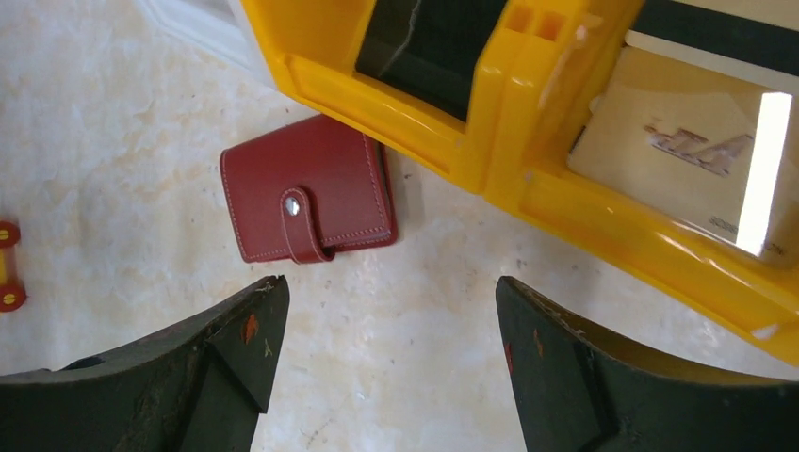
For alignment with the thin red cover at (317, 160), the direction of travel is left.
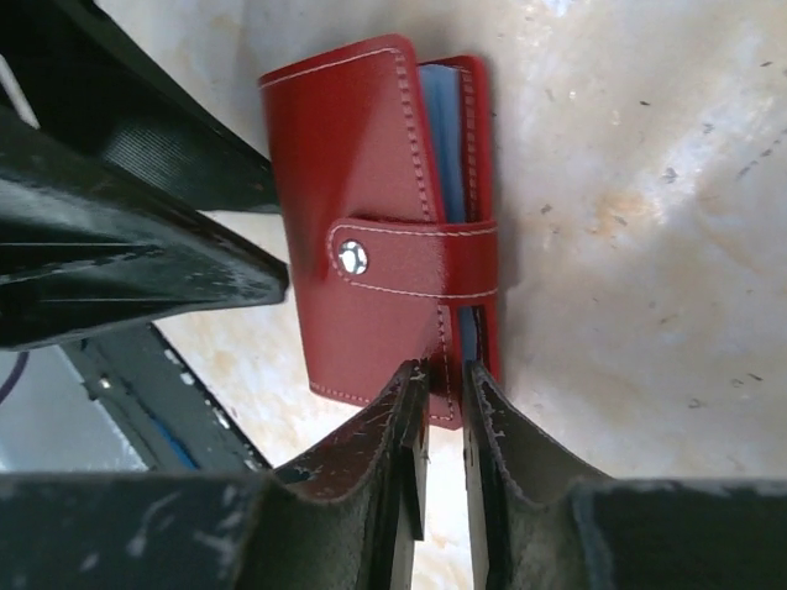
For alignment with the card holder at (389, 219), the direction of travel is left.
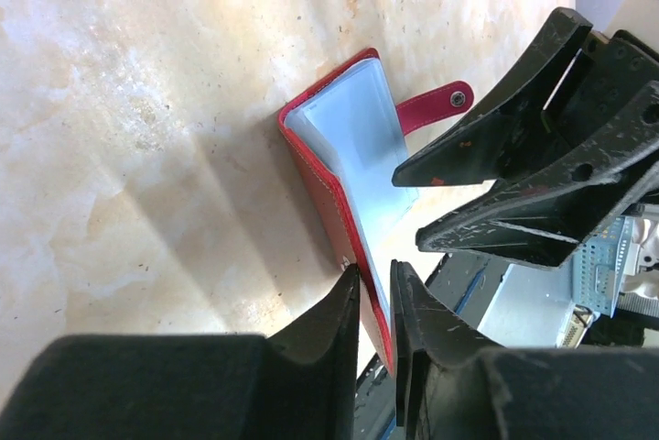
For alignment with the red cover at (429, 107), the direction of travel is right.
